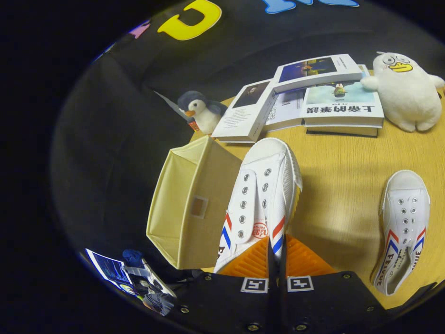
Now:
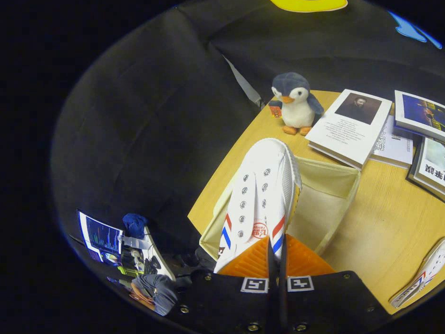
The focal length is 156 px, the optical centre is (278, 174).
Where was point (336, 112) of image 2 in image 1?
[234, 106]
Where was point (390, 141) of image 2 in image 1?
[280, 108]
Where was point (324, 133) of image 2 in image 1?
[223, 127]
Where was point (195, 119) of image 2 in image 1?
[149, 153]
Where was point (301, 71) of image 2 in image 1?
[214, 86]
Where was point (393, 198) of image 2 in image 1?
[298, 154]
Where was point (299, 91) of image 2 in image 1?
[194, 103]
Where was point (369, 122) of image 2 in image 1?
[255, 102]
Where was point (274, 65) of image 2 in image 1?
[195, 89]
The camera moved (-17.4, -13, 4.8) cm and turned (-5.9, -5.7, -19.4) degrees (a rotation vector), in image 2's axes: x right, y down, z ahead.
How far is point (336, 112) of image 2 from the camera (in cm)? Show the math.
Match in image 1: (234, 106)
Lens distortion: too large to triangulate
Depth ≈ 40.0 cm
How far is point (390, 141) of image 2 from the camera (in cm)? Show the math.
Match in image 1: (280, 108)
Lens distortion: too large to triangulate
Depth ≈ 32.8 cm
